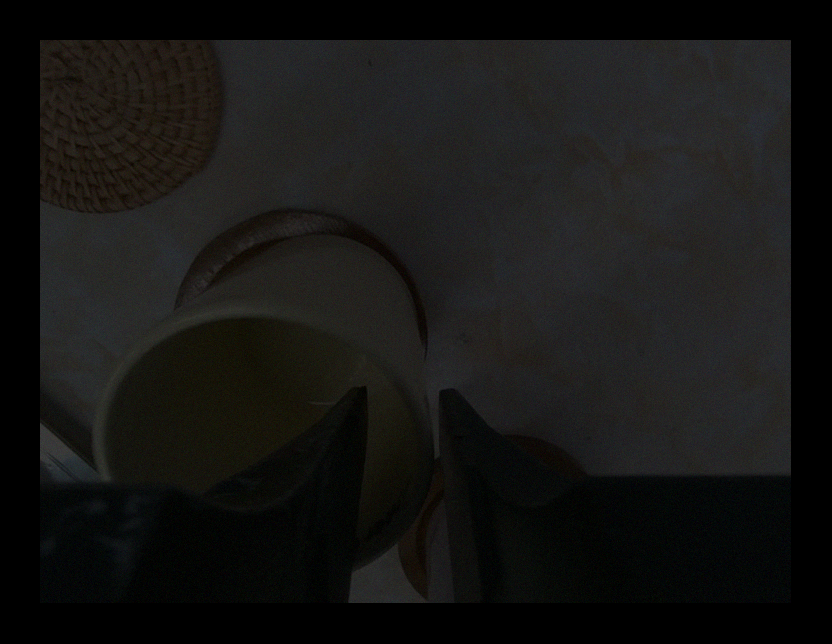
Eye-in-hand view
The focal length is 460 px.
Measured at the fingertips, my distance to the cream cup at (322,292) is 4.8 centimetres.
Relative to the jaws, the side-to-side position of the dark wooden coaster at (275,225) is 5.4 centimetres left.
